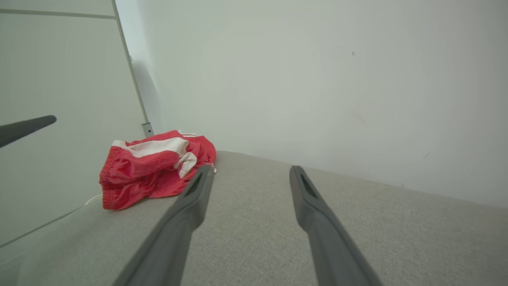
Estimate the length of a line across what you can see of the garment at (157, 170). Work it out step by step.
Real size ≈ 12.3 cm
Edges: (152, 136), (162, 197)
Size in the image = √((162 - 152)² + (197 - 136)²) = 62 px
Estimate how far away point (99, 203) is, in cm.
39.5
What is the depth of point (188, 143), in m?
0.399
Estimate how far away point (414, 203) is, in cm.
29.3
